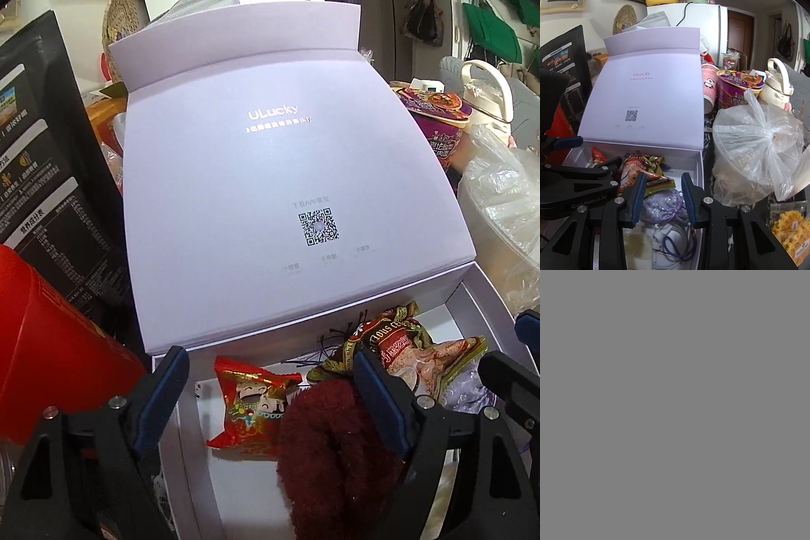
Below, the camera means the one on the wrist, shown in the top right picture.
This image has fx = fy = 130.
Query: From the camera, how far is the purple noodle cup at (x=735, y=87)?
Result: 10.1 inches
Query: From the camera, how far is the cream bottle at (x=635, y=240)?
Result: 4.3 inches
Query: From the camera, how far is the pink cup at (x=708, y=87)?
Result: 12.2 inches
